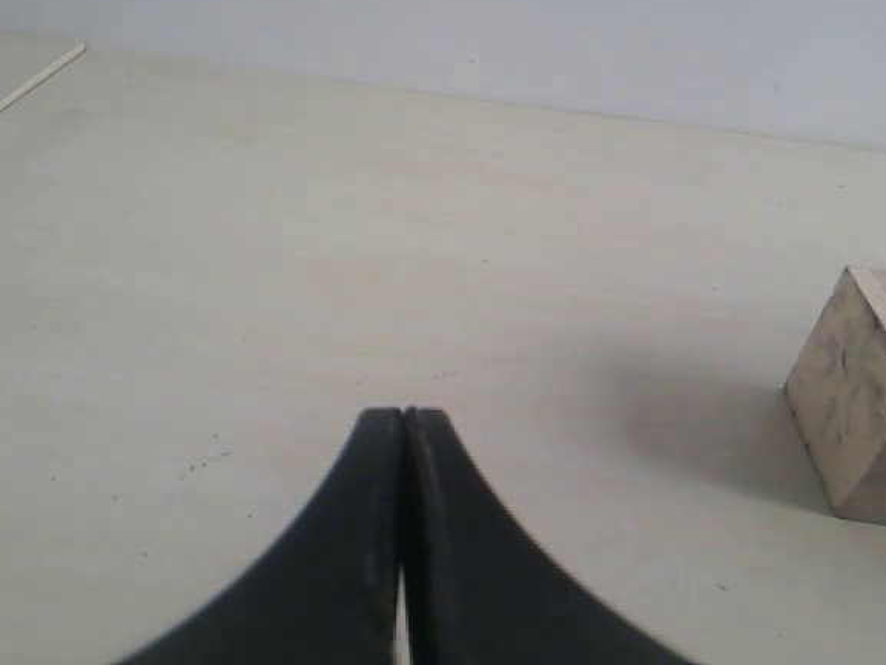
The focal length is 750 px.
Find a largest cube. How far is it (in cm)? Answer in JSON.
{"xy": [849, 395], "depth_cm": 31.8}
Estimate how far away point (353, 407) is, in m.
0.353
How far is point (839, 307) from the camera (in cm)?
33.5
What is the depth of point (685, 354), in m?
0.400
